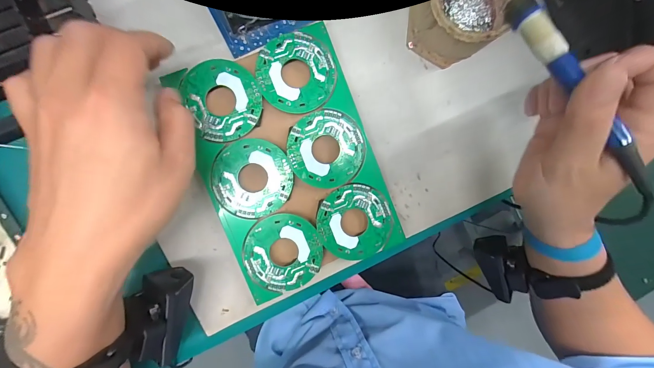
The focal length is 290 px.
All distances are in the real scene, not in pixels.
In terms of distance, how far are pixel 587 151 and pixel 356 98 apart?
0.175 meters

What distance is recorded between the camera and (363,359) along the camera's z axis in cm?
31.2

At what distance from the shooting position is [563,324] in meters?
0.307

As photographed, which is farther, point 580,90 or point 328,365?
point 328,365

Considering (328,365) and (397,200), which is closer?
(397,200)

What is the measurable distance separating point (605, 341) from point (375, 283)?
10.66 inches

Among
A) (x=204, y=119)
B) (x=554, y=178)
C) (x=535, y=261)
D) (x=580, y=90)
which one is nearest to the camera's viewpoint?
(x=580, y=90)

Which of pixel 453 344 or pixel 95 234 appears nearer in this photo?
pixel 95 234

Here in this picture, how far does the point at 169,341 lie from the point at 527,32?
335mm

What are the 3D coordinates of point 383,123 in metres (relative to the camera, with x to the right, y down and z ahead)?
(0.054, -0.059, 0.278)

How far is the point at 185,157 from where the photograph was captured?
182 millimetres

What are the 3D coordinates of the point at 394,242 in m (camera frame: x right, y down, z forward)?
(0.064, 0.056, 0.273)

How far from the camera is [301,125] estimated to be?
0.844 feet

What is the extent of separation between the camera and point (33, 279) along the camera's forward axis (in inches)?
5.66

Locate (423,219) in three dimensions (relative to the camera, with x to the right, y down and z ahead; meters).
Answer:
(0.095, 0.035, 0.286)

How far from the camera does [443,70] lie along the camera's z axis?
28.3 cm

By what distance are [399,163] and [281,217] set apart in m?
0.125

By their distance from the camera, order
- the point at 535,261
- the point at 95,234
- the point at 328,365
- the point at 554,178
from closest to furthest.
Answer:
1. the point at 95,234
2. the point at 554,178
3. the point at 535,261
4. the point at 328,365

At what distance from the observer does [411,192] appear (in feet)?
0.937

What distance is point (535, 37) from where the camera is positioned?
188mm

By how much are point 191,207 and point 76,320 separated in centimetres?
12.1

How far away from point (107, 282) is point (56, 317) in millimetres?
27

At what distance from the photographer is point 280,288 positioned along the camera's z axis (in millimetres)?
260
